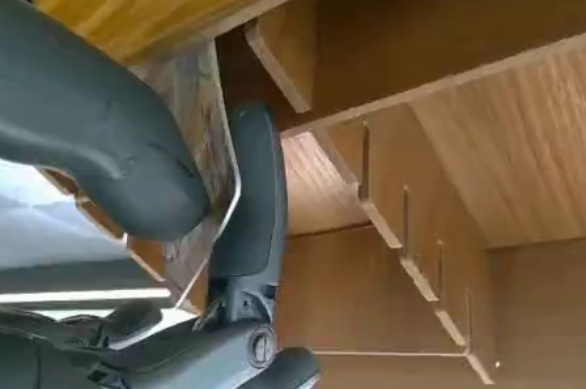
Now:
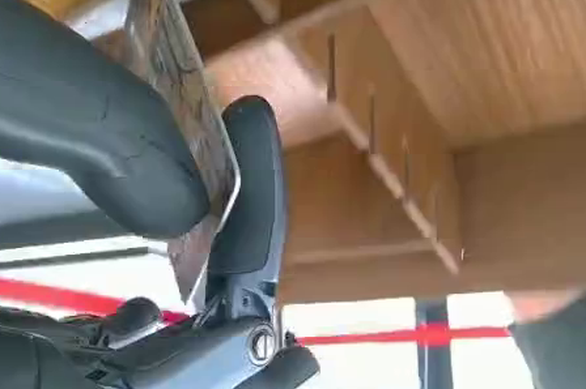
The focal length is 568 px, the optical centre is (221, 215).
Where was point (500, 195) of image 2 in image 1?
[543, 303]
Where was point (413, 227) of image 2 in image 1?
[446, 335]
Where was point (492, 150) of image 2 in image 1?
[535, 254]
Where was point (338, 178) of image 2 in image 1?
[367, 270]
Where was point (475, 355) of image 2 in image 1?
out of view
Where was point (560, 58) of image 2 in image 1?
out of view
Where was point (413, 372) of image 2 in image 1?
out of view
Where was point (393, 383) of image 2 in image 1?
out of view
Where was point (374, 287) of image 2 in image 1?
out of view
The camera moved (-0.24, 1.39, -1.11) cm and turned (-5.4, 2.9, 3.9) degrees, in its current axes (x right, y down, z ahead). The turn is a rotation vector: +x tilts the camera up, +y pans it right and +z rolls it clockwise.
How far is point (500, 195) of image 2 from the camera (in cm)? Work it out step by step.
Same point in image 1: (543, 303)
Lens distortion: small
Corrected for the turn = (543, 303) rotated by (5.4, -2.9, -3.9) degrees = (507, 227)
Shift in y = 227 - 195 = 32 px
Pixels from centre = 227 - 215 = 12 px
Depth = (focal length × move down - pixels from centre × move ahead) / shift = (568 × 1.39 - 12 × (-1.11)) / 32 = (789.52 - (-13.32)) / 32 = 802.84 / 32 = 25.1 cm
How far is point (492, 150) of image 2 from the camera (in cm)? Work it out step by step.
Same point in image 1: (535, 254)
Lens distortion: small
Corrected for the turn = (535, 254) rotated by (5.4, -2.9, -3.9) degrees = (498, 180)
Shift in y = 180 - 150 = 30 px
Pixels from centre = 180 - 215 = -35 px
Depth = (focal length × move down - pixels from centre × move ahead) / shift = (568 × 1.39 - (-35) × (-1.11)) / 30 = (789.52 - 38.85) / 30 = 750.67 / 30 = 25.0 cm
